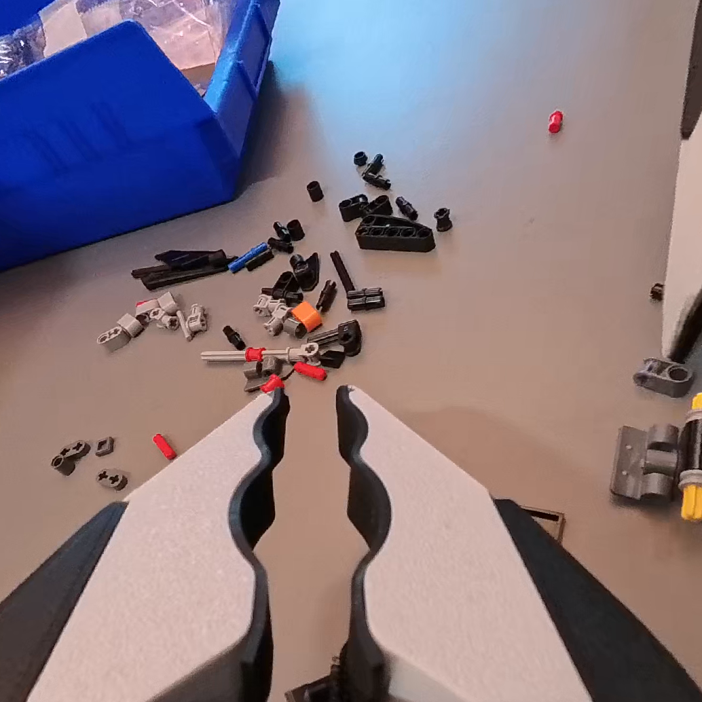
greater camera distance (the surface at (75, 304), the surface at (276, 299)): surface at (75, 304)
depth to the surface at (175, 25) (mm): 421
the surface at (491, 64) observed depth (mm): 357
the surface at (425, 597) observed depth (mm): 72
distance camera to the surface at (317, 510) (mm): 193
